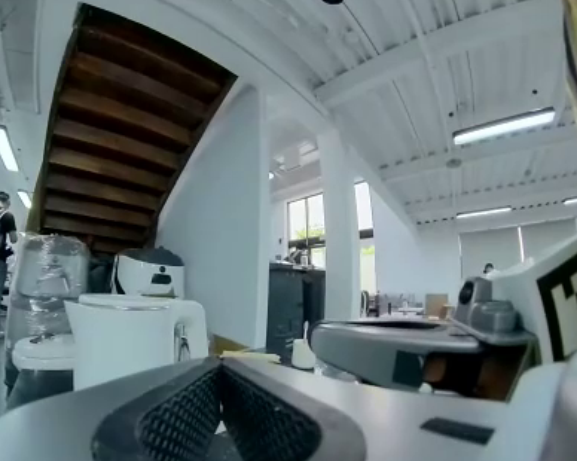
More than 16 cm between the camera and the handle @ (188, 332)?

yes

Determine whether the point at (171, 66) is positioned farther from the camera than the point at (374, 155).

no

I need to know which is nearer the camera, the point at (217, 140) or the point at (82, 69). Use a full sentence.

When the point at (217, 140) and the point at (82, 69) are compared by distance to the camera, the closer is the point at (82, 69).

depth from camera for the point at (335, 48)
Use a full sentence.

As far as I can tell, the point at (335, 48) is 163 cm from the camera.

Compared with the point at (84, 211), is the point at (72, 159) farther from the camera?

no

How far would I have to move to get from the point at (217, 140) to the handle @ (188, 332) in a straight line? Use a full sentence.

The distance of the point at (217, 140) from the handle @ (188, 332) is about 197 cm.

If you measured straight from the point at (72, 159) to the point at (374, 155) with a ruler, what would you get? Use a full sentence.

The estimated distance from the point at (374, 155) to the point at (72, 159) is 359 cm.

